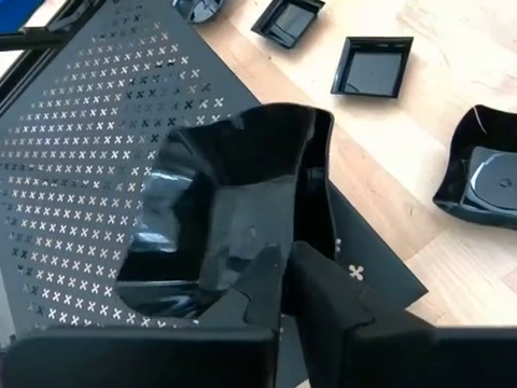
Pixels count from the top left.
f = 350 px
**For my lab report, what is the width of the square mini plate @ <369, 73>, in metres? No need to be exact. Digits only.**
0.06

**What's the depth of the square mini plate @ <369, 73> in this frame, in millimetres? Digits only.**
329

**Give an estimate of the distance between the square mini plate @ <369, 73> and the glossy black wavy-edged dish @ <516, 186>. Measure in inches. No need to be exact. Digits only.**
6

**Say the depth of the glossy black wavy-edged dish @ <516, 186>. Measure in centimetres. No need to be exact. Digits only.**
26

